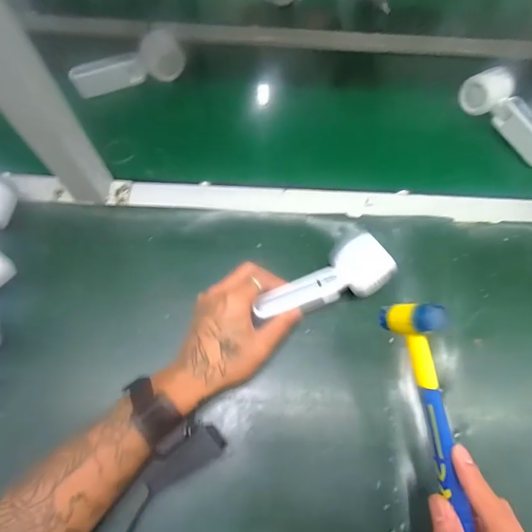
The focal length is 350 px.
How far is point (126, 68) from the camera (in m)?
0.52
